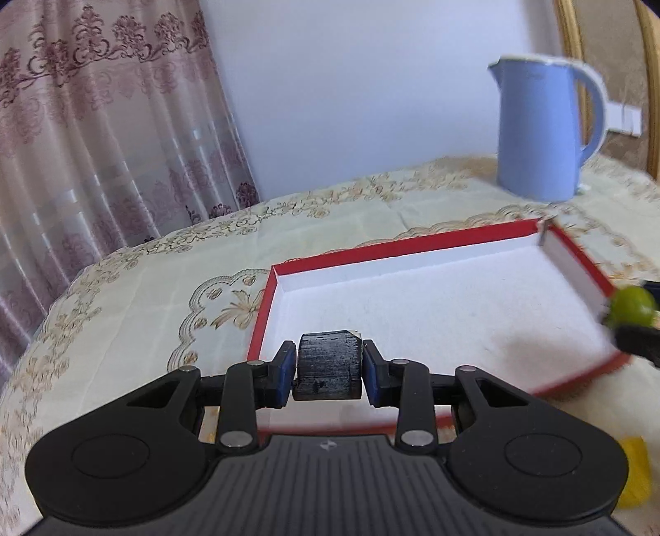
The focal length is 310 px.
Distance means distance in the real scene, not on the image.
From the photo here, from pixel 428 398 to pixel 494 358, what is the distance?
0.566 ft

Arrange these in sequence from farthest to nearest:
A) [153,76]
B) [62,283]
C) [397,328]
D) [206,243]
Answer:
[153,76], [62,283], [206,243], [397,328]

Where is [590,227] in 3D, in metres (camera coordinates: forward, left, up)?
(0.310, -0.364, 0.064)

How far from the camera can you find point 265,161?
47.98 inches

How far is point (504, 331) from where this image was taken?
0.227m

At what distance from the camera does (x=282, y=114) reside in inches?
42.62

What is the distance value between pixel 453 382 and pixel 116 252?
0.724m

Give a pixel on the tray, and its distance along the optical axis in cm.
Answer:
(404, 243), 30.8 cm

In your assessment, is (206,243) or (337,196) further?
(337,196)

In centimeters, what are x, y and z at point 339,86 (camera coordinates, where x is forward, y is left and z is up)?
(97.3, -4.2, 67.9)

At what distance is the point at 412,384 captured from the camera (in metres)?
0.085

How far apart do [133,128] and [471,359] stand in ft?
3.303

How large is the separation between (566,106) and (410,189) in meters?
0.313

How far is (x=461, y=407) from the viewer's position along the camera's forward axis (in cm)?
7.5

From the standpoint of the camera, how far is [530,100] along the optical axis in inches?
12.88

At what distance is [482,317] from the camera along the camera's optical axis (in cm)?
24.6

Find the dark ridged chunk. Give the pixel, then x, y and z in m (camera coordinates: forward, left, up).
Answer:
[329, 366], at (0.127, -0.001, -0.039)

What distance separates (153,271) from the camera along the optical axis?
0.453 meters

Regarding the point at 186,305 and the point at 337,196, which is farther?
the point at 337,196
